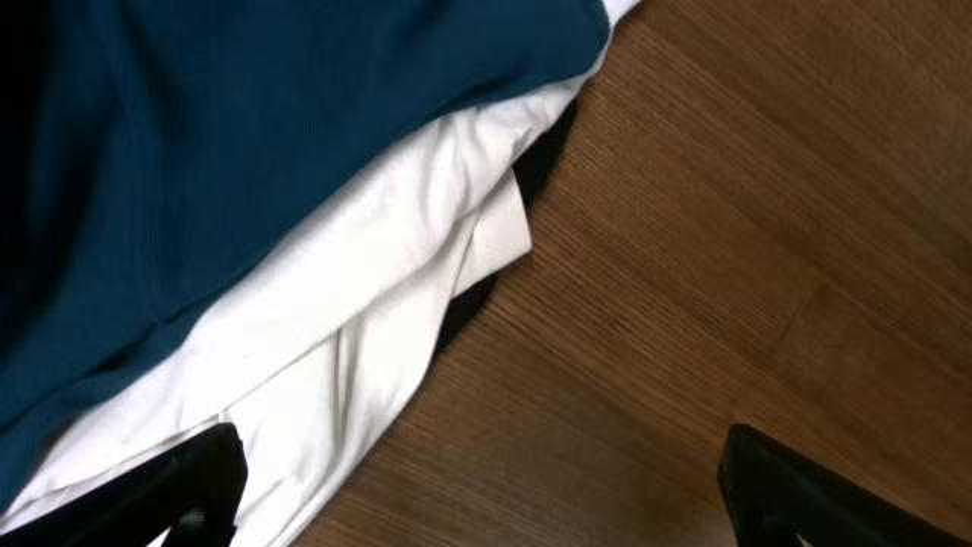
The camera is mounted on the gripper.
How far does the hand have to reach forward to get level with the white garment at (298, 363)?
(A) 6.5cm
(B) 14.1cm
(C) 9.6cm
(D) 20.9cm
A
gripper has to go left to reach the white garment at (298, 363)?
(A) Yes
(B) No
A
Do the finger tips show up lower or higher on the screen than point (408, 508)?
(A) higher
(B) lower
A
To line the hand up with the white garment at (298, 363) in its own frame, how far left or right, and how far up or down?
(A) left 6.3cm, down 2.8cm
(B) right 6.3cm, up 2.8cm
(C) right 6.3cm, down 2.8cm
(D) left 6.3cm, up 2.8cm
A
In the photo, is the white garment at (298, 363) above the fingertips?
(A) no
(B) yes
B
